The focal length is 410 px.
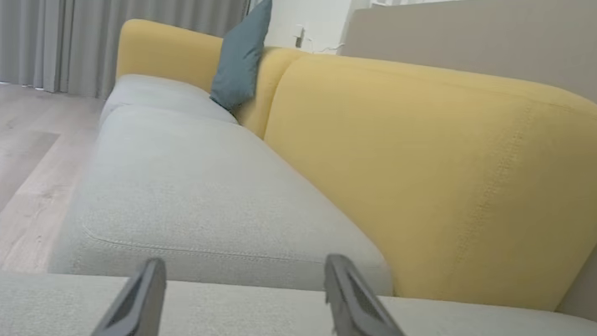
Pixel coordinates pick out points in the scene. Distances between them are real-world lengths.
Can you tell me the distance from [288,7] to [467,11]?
5.214ft

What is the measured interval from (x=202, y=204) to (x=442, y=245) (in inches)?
16.16

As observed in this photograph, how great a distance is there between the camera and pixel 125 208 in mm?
601

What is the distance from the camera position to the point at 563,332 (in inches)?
22.68

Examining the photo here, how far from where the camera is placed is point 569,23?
0.969 meters

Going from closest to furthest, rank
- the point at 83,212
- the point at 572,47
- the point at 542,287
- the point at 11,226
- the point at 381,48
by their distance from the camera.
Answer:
the point at 83,212
the point at 542,287
the point at 572,47
the point at 11,226
the point at 381,48

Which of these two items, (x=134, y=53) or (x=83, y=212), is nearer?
(x=83, y=212)

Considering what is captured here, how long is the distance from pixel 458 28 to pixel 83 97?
2990 mm

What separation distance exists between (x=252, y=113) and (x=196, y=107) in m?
0.246

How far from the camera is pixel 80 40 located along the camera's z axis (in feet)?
10.497

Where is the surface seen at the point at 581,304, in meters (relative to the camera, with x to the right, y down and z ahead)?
(0.527, 0.255, 0.791)

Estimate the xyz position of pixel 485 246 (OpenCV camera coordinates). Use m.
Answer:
(0.300, 0.128, 0.690)

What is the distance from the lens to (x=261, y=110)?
5.715 feet

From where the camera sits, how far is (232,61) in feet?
6.337

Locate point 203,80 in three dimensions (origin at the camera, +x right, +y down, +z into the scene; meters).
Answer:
(-0.623, -0.564, 2.725)

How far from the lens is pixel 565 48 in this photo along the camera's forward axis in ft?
3.173

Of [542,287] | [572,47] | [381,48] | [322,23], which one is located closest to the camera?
[542,287]

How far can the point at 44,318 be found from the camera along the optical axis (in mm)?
298

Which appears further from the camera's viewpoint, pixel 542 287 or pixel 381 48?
pixel 381 48

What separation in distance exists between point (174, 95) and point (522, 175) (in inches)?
60.46

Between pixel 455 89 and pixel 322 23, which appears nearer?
pixel 455 89

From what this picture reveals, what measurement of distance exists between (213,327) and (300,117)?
1067 millimetres

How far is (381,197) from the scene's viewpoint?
2.882ft
